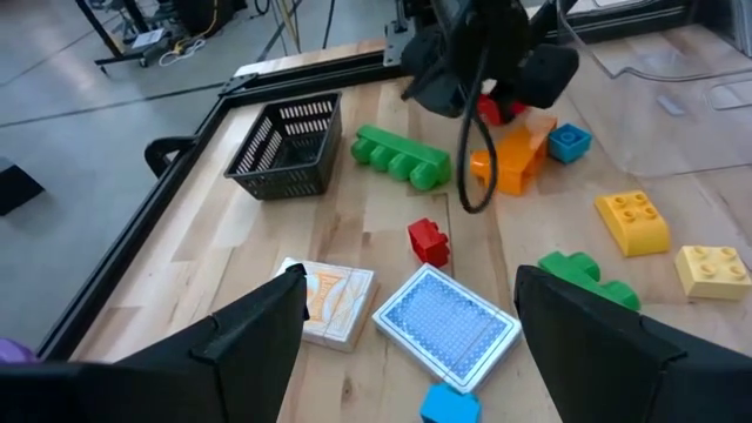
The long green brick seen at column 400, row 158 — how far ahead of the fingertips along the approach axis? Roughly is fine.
0.31 meters in the pointing direction.

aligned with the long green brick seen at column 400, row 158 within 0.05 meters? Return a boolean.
True

